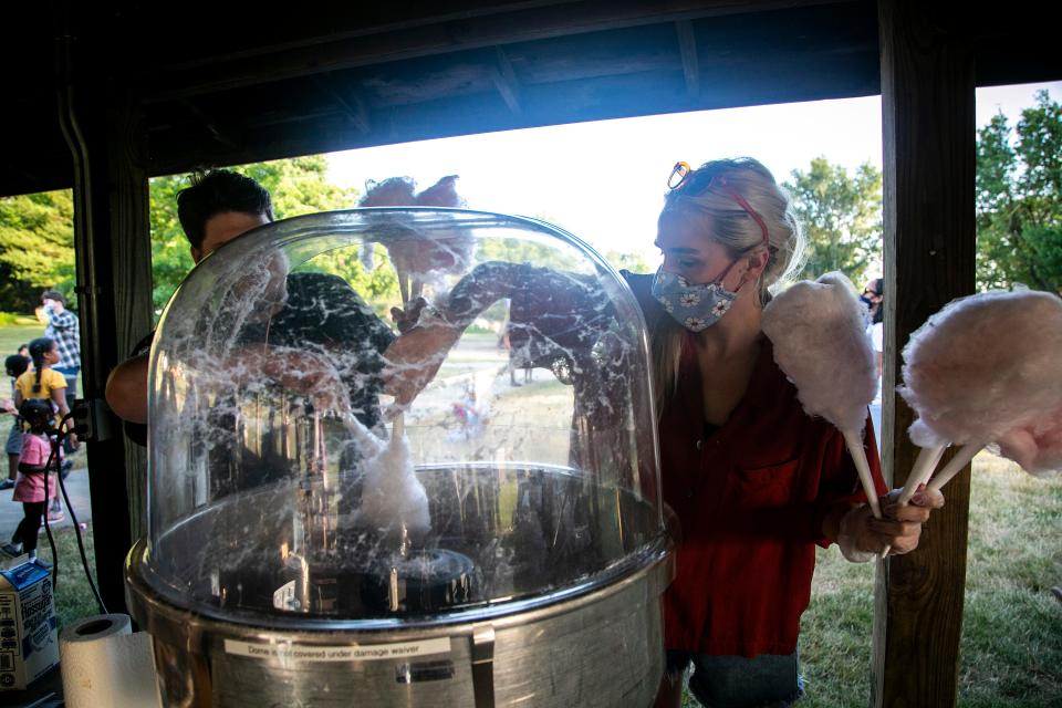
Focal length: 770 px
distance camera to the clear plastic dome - 38.2 inches.
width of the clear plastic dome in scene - 24.8 inches.
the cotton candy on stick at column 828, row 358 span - 13.0 inches.
